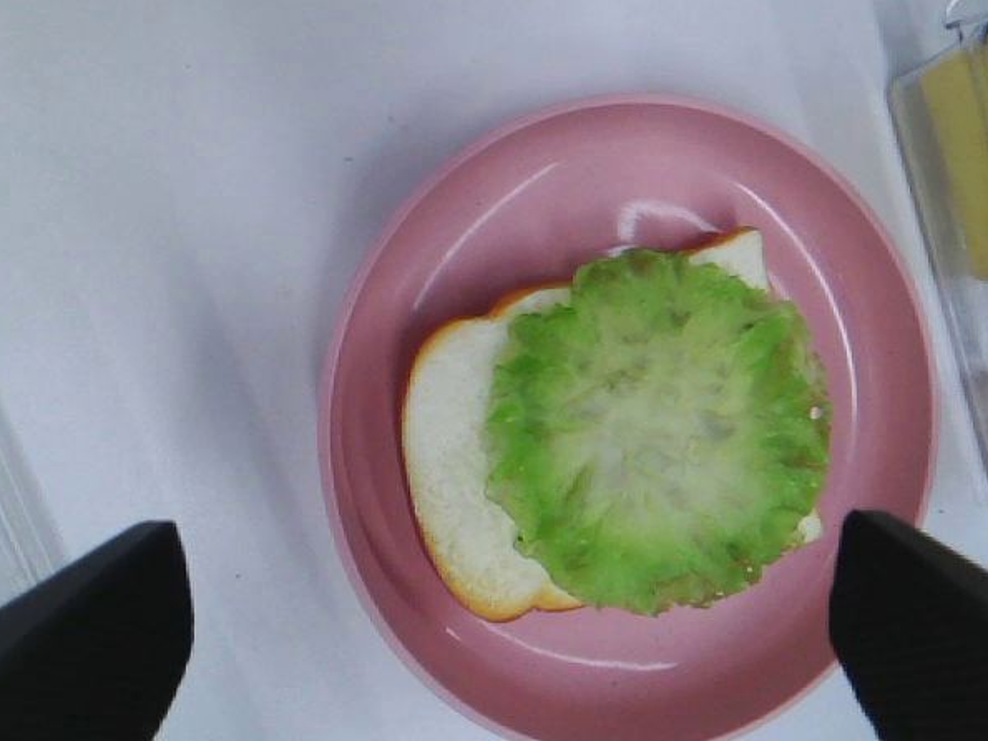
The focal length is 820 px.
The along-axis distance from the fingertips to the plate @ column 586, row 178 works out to 17.5 cm.
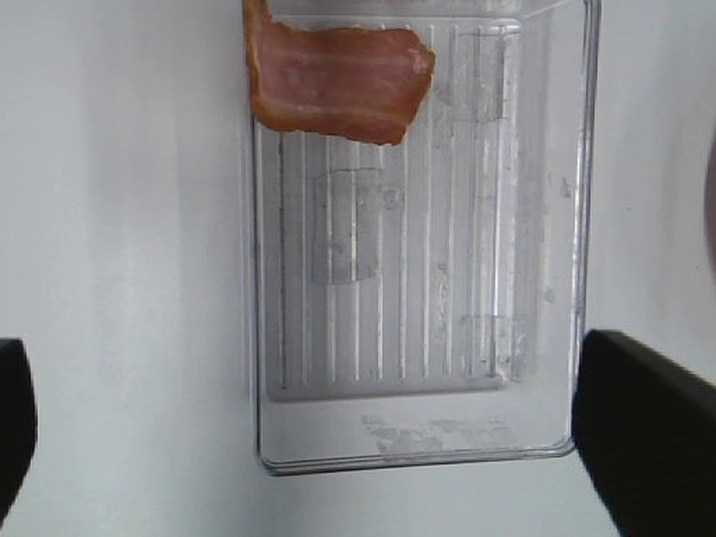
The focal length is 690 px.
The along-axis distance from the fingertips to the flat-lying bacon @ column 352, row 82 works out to 19.3 cm.
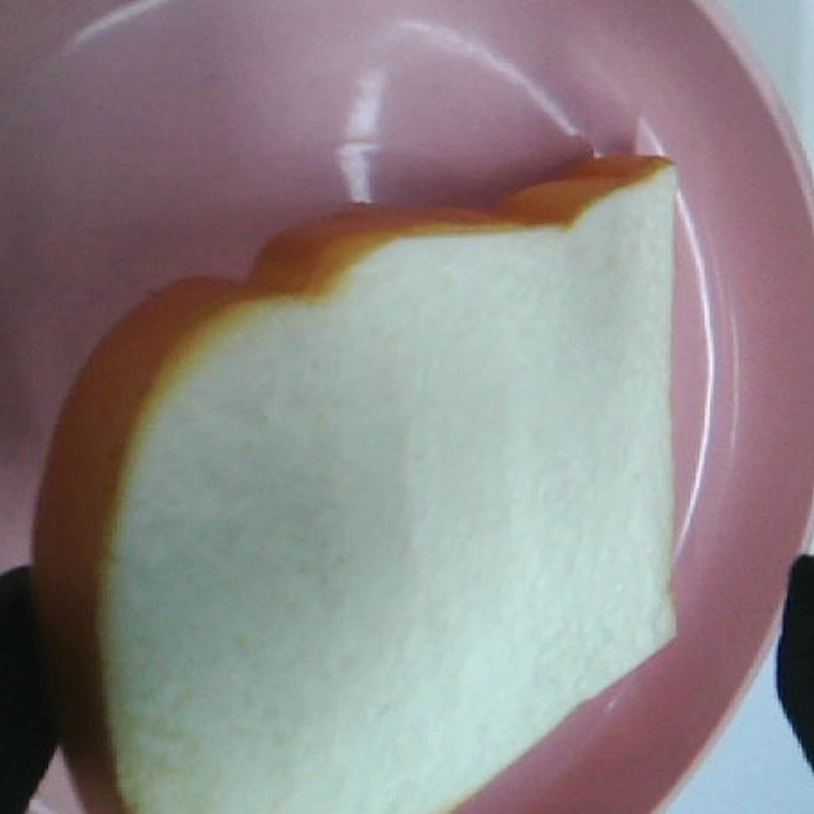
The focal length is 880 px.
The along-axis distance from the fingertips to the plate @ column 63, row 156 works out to 4.2 cm.
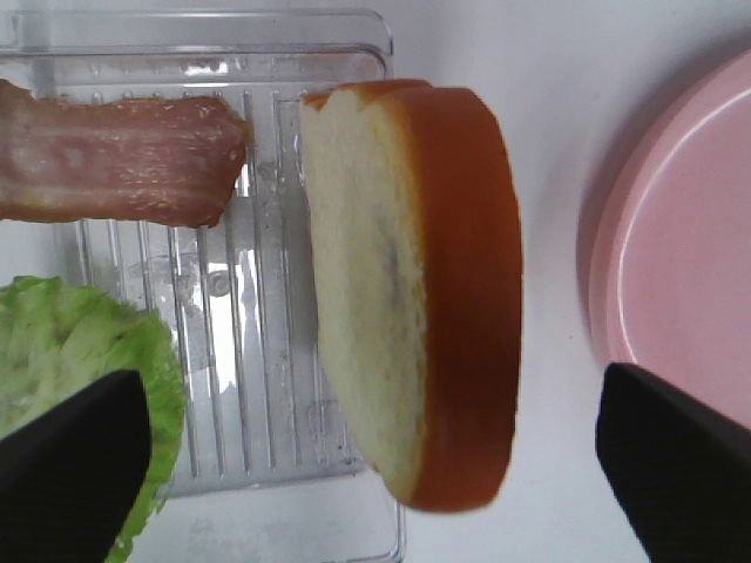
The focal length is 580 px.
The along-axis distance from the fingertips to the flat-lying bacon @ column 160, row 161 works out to 11.9 cm.
